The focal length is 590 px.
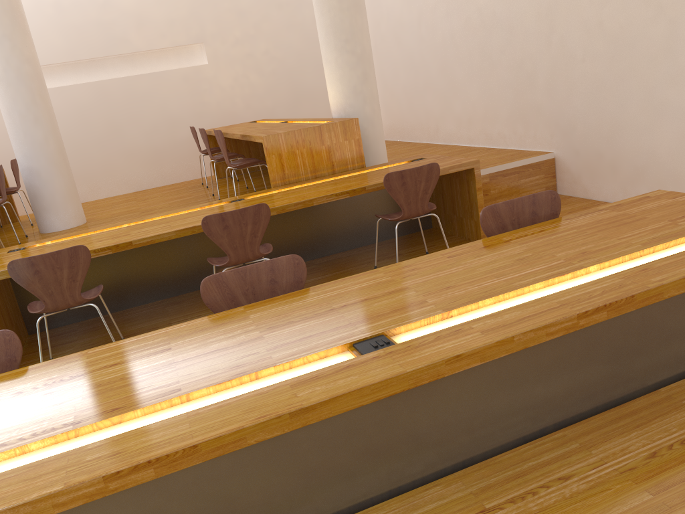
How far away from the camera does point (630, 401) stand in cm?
164

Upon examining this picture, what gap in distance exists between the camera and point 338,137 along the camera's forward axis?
450cm

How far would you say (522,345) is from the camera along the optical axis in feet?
4.85

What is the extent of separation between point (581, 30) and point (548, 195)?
2.76 m

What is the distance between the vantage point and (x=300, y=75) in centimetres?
795

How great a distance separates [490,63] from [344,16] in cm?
173

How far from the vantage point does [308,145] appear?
14.6 ft

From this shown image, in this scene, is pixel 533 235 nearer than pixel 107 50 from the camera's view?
Yes

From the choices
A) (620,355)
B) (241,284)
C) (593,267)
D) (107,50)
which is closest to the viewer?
(620,355)

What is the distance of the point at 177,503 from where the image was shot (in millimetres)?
1257

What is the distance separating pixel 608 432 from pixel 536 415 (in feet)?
0.60

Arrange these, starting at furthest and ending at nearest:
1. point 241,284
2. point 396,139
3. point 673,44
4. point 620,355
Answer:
1. point 396,139
2. point 673,44
3. point 241,284
4. point 620,355

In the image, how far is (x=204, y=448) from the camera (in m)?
1.24

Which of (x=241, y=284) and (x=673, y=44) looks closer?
(x=241, y=284)

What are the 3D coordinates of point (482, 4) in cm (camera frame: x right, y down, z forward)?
(133, -240, 563)

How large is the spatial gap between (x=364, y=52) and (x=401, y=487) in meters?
4.10

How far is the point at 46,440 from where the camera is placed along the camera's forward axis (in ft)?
4.45

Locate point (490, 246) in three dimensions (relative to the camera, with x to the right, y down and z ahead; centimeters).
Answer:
(54, -4, 217)

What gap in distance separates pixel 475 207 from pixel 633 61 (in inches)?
60.1

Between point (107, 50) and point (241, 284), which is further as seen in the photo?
point (107, 50)

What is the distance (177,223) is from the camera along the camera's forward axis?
3.66 m

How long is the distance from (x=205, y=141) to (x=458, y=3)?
290cm

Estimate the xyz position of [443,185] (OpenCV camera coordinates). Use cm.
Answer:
(77, -54, 454)
